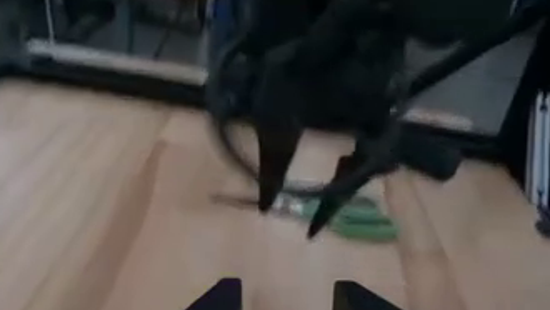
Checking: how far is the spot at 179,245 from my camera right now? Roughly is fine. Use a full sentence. The camera sees the spot at 179,245 at a depth of 0.47 metres.
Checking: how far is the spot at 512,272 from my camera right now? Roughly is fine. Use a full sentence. The camera sees the spot at 512,272 at a depth of 0.53 metres.
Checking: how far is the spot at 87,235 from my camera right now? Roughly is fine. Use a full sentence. The camera sees the spot at 87,235 at a depth of 0.46 metres.
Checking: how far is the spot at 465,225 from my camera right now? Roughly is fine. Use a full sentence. The camera sees the spot at 465,225 at a depth of 0.60 metres.
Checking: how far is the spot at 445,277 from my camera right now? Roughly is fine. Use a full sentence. The camera sees the spot at 445,277 at a depth of 0.50 metres.
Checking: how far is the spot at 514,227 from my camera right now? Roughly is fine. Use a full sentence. The camera sees the spot at 514,227 at a depth of 0.62 metres.
